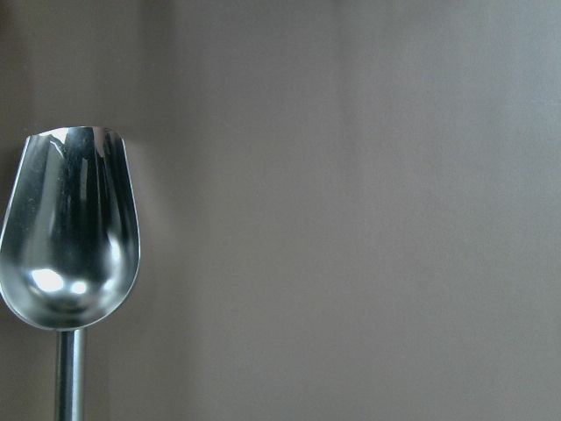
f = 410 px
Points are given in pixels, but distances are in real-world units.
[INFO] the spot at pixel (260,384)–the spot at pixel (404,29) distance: 12.3 inches.
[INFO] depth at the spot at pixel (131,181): 12.6 inches.
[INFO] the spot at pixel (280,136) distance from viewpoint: 12.8 inches.
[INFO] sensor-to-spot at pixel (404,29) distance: 12.9 inches.
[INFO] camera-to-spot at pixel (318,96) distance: 12.8 inches.
